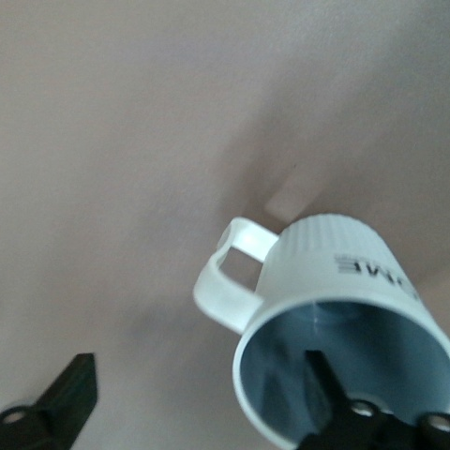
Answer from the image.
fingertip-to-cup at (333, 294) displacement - Right by 5cm, up by 4cm, back by 3cm
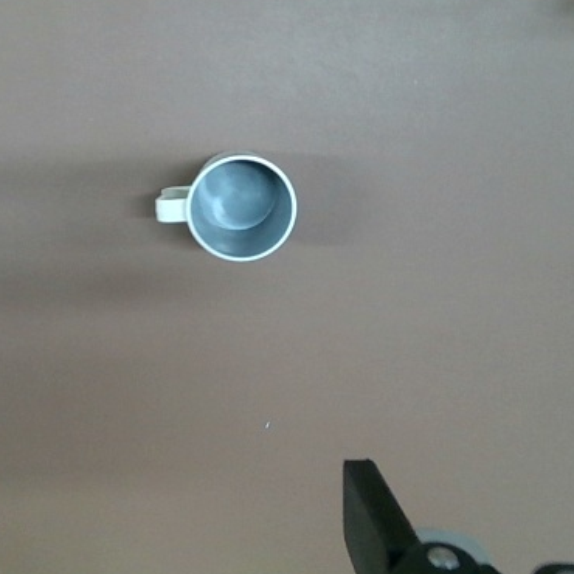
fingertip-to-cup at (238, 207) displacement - Right by 4cm, up by 6cm, forward by 39cm
